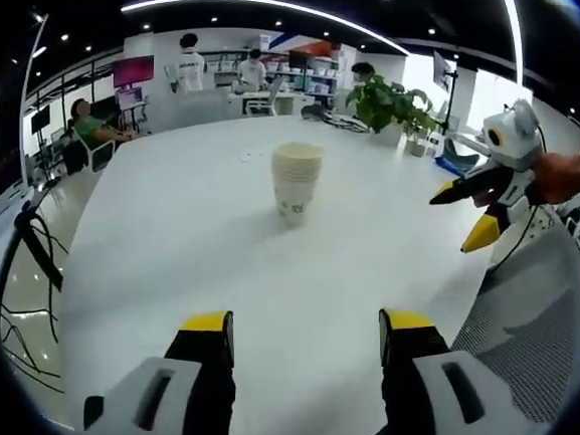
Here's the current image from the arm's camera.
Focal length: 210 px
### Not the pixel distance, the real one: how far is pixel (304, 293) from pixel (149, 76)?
around 3.076 m

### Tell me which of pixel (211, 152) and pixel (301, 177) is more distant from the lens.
pixel (211, 152)

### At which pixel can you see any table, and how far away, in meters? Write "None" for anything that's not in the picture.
(180, 253), 0.273 m

